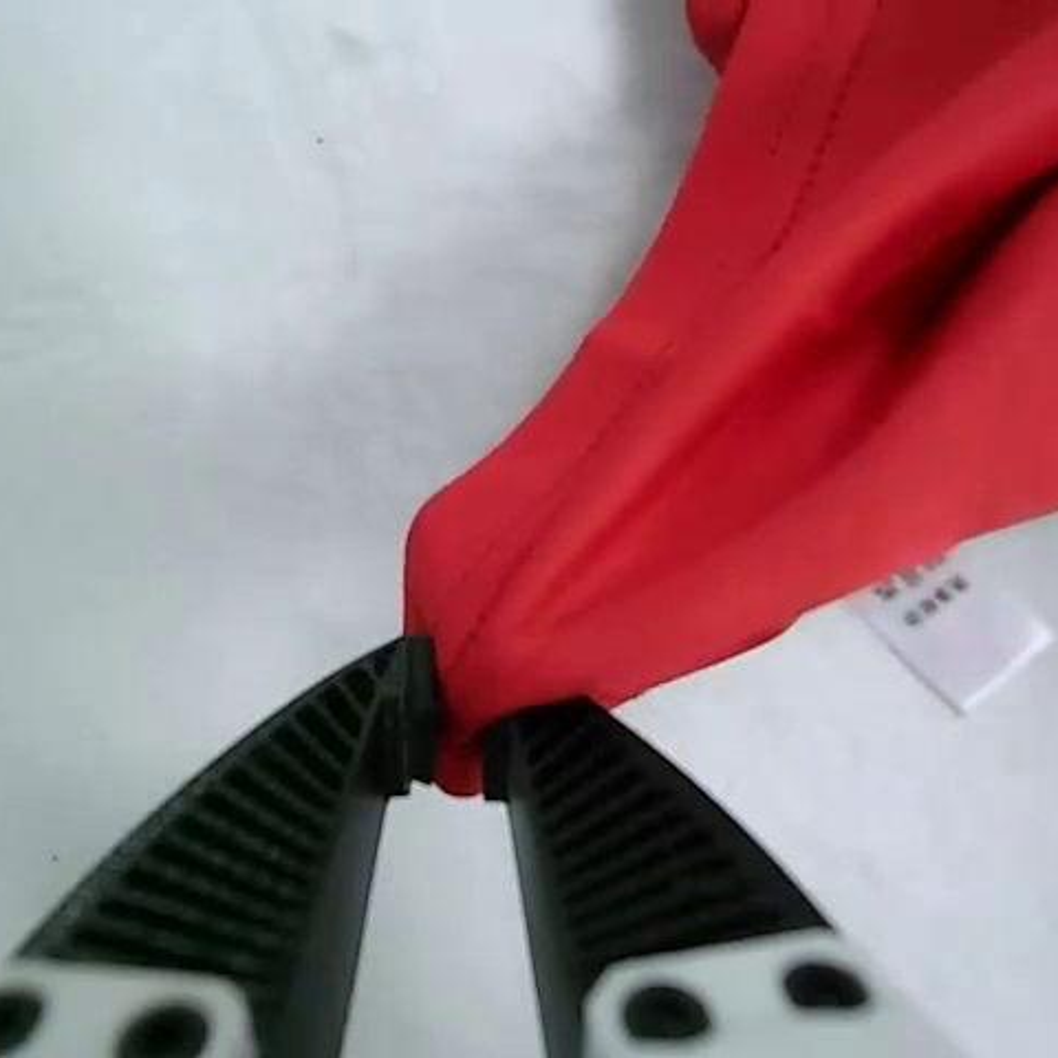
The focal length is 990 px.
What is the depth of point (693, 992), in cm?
7.5
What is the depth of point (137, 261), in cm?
19.4
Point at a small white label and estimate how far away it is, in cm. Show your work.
Pixel: (953, 629)
Opposite edges: (907, 667), (988, 586)
Size in pixels = sqrt((988 - 907)**2 + (667 - 586)**2) = 115 px
True size ~ 2.0 cm
Depth = focal length * true size / size in pixels = 990 * 2.0 / 115 = 17.2 cm
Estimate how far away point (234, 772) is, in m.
0.104
